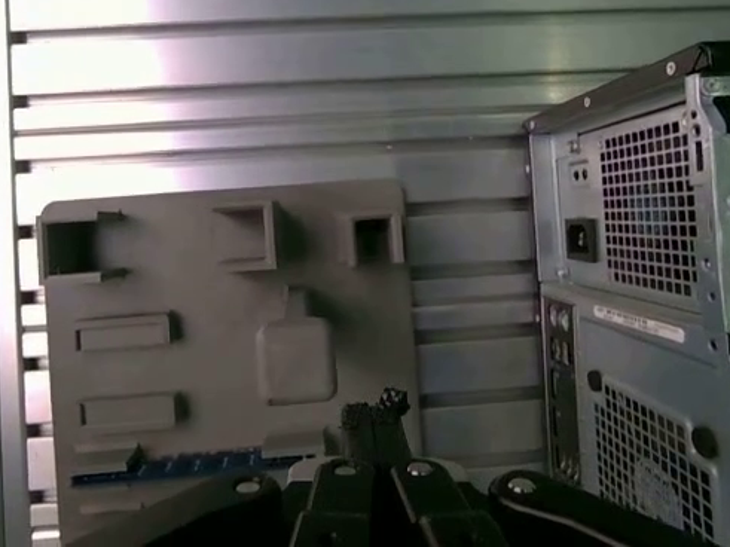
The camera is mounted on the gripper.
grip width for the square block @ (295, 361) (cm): 2.8
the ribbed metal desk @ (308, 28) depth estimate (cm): 36.8
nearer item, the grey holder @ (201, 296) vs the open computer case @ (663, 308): open computer case
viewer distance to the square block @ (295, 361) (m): 0.216
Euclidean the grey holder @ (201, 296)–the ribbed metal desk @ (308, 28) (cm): 17.7
